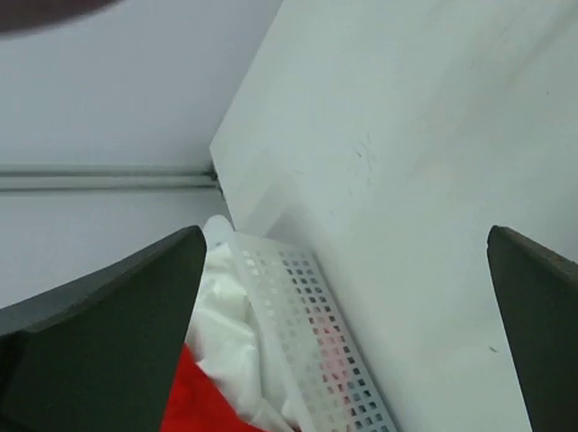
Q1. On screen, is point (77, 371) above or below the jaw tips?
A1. In the picture, point (77, 371) is below the jaw tips.

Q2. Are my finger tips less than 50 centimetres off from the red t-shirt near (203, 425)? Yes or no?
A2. Yes

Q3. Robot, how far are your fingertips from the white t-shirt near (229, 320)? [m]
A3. That's about 0.309 metres.

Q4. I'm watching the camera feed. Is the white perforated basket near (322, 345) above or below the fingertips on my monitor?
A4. The white perforated basket near (322, 345) appears below the fingertips in the frame.

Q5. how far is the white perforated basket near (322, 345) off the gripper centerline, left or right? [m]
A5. About 0.022 metres to the left, I think.

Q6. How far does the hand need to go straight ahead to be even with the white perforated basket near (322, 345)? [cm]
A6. That'd be 7.4 centimetres.

